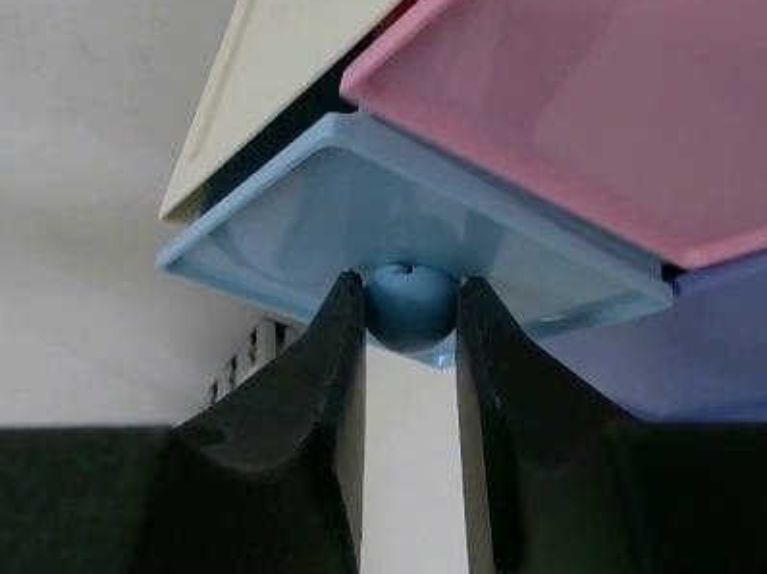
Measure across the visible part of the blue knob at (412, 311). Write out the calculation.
Real size ~ 1.7 cm
Opposite edges: (412, 266), (412, 353)
Size in pixels = 353 - 266 = 87 px
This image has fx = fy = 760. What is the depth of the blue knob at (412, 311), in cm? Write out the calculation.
Distance = focal length * real size / size in pixels = 760 * 1.7 / 87 = 14.9 cm
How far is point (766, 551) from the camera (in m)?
0.031
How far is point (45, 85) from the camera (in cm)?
44.6
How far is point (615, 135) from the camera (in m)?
0.112
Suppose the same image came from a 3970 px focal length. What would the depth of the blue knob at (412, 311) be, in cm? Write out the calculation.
Distance = focal length * real size / size in pixels = 3970 * 1.7 / 87 = 77.6 cm
